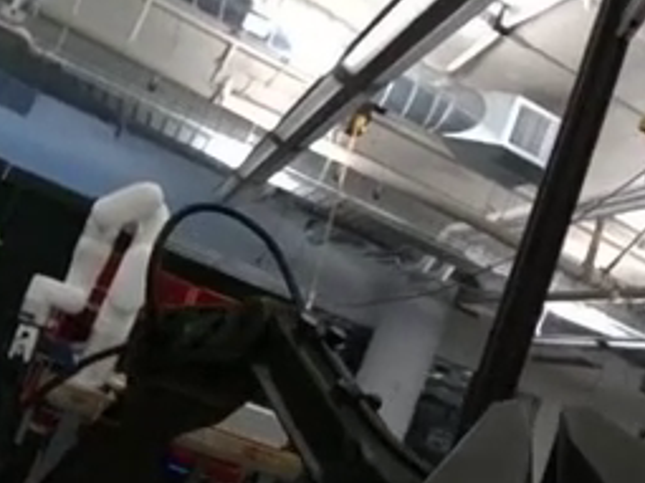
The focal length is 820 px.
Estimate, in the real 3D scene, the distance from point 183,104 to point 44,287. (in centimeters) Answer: 256.0
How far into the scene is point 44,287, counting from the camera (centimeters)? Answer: 258.0
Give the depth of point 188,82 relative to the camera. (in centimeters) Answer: 477.7
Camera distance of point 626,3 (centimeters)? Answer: 86.8
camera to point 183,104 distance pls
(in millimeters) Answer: 4972
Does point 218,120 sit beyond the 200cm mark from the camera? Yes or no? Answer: Yes.
